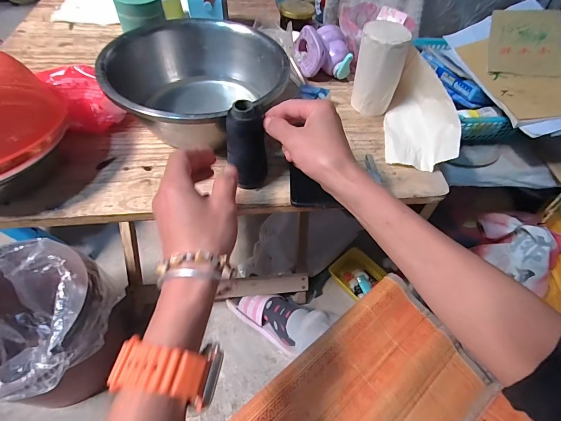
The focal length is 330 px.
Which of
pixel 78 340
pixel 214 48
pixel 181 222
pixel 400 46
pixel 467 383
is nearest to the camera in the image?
pixel 181 222

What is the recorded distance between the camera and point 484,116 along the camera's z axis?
0.590 metres

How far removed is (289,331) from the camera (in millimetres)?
720

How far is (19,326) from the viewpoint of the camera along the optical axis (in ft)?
2.384

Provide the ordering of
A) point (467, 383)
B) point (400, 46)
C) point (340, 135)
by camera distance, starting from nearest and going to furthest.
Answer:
point (340, 135)
point (467, 383)
point (400, 46)

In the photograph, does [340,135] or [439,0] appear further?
[439,0]

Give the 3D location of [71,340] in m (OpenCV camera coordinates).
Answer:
(-0.332, 0.208, 0.575)

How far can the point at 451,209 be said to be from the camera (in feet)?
2.965

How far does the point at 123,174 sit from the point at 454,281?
383mm

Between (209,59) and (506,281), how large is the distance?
1.468 feet

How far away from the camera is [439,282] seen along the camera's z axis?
0.257 m

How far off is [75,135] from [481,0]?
998mm

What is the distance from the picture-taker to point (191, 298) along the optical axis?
23.5 centimetres

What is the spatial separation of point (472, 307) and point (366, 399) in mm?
200

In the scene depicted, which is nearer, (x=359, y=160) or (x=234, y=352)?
(x=359, y=160)

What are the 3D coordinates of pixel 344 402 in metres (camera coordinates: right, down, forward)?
(0.074, 0.214, 0.373)

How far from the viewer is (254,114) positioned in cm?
34.6

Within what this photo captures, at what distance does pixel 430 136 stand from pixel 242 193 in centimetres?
29.1

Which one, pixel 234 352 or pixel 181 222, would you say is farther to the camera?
pixel 234 352

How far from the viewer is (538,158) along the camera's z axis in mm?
641

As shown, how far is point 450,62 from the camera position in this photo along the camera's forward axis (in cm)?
65.0

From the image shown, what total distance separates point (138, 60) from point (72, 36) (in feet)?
0.951

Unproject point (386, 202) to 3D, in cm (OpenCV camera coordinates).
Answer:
(9.2, -0.8, 27.6)
